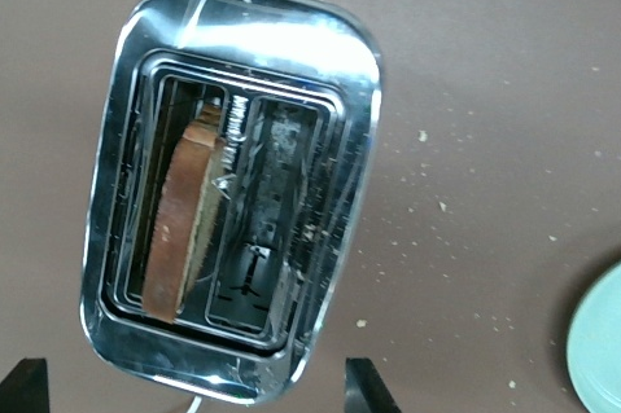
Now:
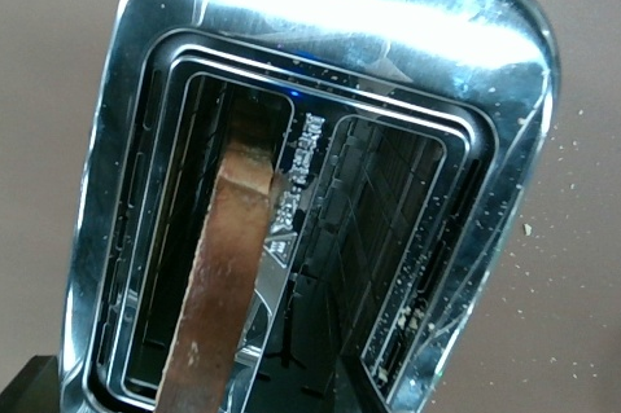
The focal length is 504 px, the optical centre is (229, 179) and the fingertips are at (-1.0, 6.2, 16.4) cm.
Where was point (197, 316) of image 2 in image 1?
[167, 210]
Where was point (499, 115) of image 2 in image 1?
[347, 90]
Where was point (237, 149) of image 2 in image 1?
[195, 124]
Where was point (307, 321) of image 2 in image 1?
[264, 273]
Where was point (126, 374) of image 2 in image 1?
[127, 289]
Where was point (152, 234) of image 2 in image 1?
[143, 184]
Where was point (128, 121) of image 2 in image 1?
[126, 107]
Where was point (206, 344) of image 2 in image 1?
[172, 227]
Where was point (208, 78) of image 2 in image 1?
[176, 80]
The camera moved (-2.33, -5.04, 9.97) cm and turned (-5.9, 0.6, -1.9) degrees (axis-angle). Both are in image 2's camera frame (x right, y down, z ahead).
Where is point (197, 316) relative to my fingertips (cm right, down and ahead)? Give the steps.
In image 1: (167, 210)
Lens distortion: small
Without the rotation = (167, 210) rotated by (5.9, -0.6, 1.9) degrees = (162, 156)
Parallax in y = 156 - 316 = -160 px
Pixels from centre = 156 - 179 = -23 px
Depth = (focal length * move down - pixels from centre * move ahead) / parallax = (504 * (-5.04) - (-23) * 9.97) / (-160) = (-2540.16 - (-229.31)) / (-160) = -2310.85 / (-160) = 14.4 cm
Right of the camera = (x - centre x) * depth / focal length = (197 - 229) * 14.4 / 504 = -0.9 cm
Down from the camera = (y - centre y) * depth / focal length = (316 - 179) * 14.4 / 504 = 3.9 cm
Offset = (right, down, depth) - fingertips = (-0.9, 3.9, 14.4) - (-1.0, 6.2, 16.4) = (0.1, -2.3, -2.0) cm
Would the fingertips close on that exact spot? no
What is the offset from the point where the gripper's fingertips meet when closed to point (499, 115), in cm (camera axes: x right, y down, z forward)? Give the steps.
In image 1: (347, 90)
Lens distortion: small
Without the rotation = (347, 90) rotated by (5.9, -0.6, 1.9) degrees = (348, 40)
Parallax in x = 348 - 499 = -151 px
Pixels from centre = 348 - 229 = 119 px
Depth = (focal length * move right - pixels from centre * move ahead) / parallax = (504 * (-2.33) - 119 * 9.97) / (-151) = (-1174.32 - 1186.43) / (-151) = -2360.75 / (-151) = 15.6 cm
Right of the camera = (x - centre x) * depth / focal length = (499 - 229) * 15.6 / 504 = 8.4 cm
Down from the camera = (y - centre y) * depth / focal length = (115 - 179) * 15.6 / 504 = -2.0 cm
Offset = (right, down, depth) - fingertips = (8.4, -2.0, 15.6) - (-1.0, 6.2, 16.4) = (9.4, -8.2, -0.8) cm
Would the fingertips close on that exact spot? no
